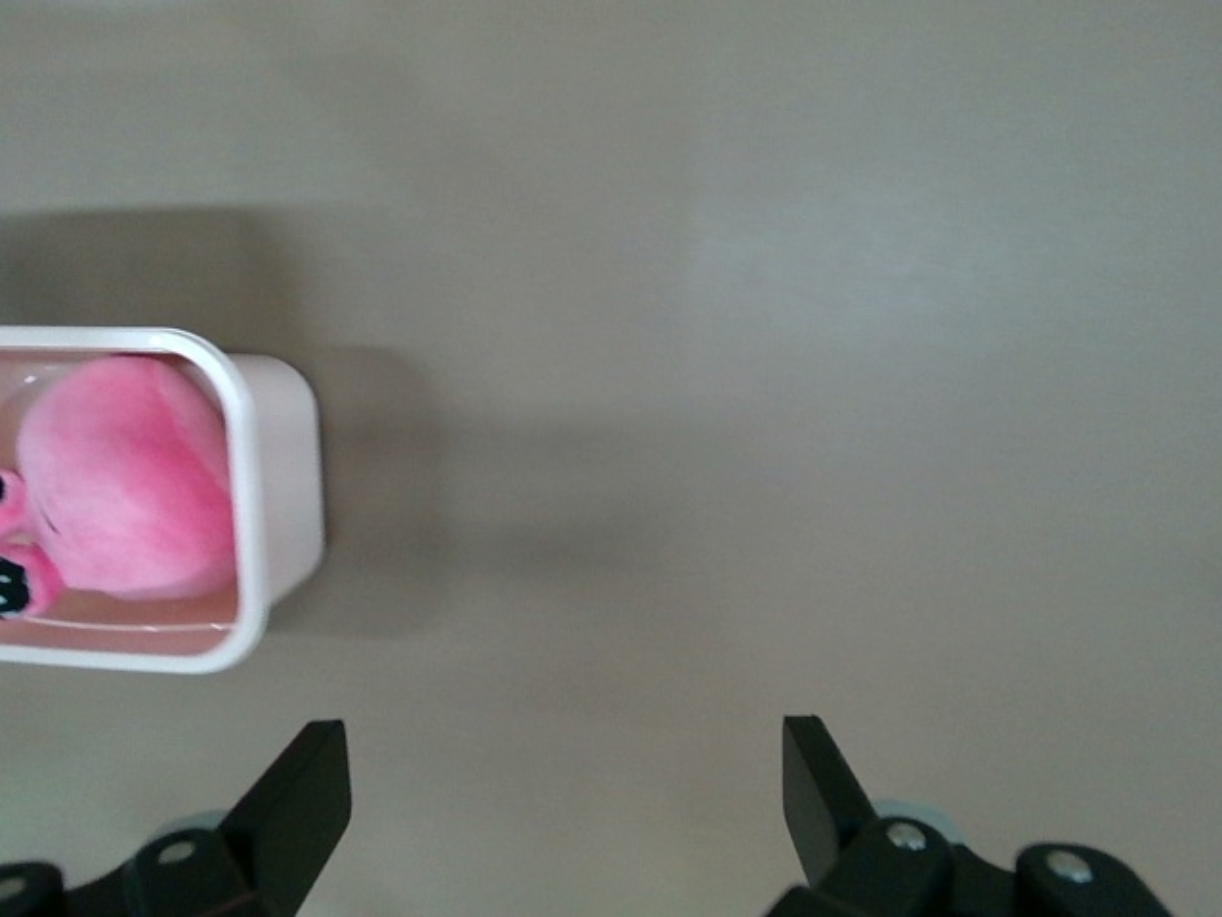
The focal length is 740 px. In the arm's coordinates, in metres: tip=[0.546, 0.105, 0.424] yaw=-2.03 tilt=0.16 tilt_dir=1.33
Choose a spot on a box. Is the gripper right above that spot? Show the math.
Box: at (279, 497)
Where the gripper would land: (682, 456)
Offset right in the picture ≈ -0.278 m
Offset up in the picture ≈ -0.016 m
Picture right, in the arm's axes = (cos(yaw), sin(yaw)) = (cos(-2.03), sin(-2.03)) = (-0.443, -0.896)
Picture up, in the arm's axes = (-sin(yaw), cos(yaw)) = (0.896, -0.443)
Move = offset right × picture right + offset up × picture up = -0.278 × (-0.443, -0.896) + (-0.016) × (0.896, -0.443) = (0.109, 0.256) m
Target = tip + move = (0.546, 0.105) + (0.109, 0.256) = (0.655, 0.361) m
Length of the move = √(0.109² + 0.256²) = 0.278 m
Lined up (within 0.02 m)? 0.278 ≥ 0.02, so no
